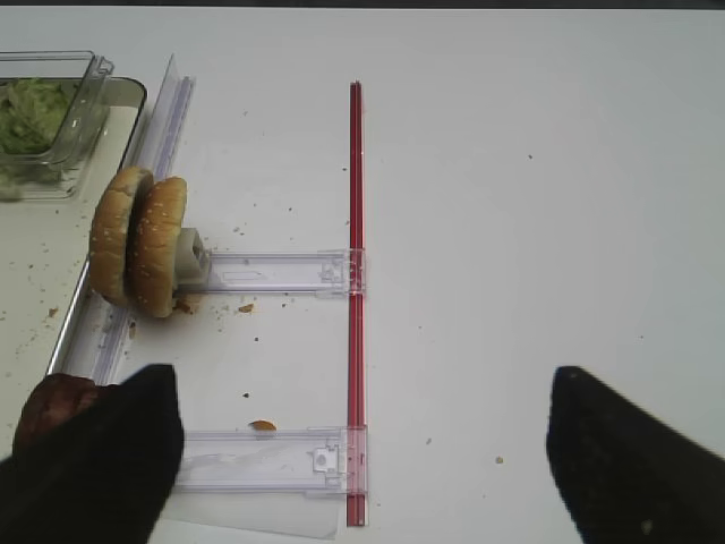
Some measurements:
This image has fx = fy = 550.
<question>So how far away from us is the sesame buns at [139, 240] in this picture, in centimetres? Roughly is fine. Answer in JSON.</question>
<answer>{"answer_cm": 33}</answer>
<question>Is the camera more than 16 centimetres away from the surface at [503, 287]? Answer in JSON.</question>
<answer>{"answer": true}</answer>
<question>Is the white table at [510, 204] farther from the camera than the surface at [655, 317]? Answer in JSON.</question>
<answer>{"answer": true}</answer>
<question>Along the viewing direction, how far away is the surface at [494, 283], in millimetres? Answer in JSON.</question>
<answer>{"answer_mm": 406}</answer>
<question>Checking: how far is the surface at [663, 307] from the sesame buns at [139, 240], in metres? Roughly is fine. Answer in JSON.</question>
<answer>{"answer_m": 0.35}</answer>
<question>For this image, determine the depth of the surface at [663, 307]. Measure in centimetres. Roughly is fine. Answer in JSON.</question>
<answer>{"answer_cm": 40}</answer>
